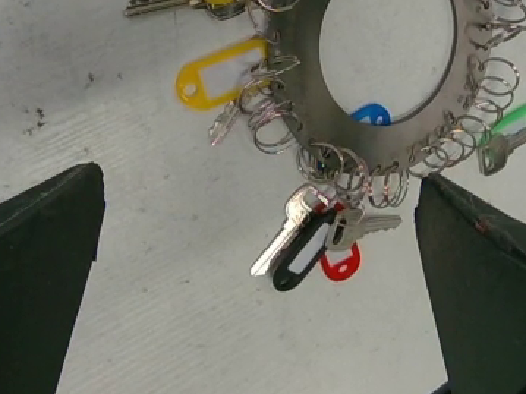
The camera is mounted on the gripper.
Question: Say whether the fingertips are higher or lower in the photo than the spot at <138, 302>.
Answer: Higher.

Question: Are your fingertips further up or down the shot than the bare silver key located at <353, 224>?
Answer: Up.

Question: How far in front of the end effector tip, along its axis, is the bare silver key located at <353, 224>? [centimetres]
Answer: 6.7 centimetres.

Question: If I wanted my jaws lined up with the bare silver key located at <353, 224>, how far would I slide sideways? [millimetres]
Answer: 45 millimetres right.

